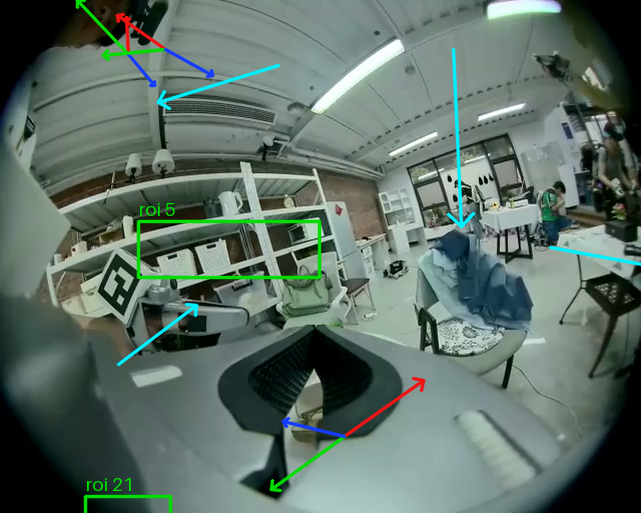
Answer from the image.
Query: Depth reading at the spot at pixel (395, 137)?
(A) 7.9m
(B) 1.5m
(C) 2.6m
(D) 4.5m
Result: C
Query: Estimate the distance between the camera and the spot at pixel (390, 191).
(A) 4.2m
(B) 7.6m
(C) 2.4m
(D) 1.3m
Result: A
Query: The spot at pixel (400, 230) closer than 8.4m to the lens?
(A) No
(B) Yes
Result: B
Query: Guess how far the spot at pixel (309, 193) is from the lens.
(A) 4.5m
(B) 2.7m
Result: B
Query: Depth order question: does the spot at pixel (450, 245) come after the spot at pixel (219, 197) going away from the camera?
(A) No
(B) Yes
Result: A
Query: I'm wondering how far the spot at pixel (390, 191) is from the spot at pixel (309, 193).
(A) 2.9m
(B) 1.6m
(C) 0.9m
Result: A
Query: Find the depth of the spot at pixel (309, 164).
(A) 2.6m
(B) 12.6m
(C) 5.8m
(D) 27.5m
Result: A
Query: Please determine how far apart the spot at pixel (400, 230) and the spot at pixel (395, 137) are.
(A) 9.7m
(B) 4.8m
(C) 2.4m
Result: C
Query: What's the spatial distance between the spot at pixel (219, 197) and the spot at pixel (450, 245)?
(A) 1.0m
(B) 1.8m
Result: B
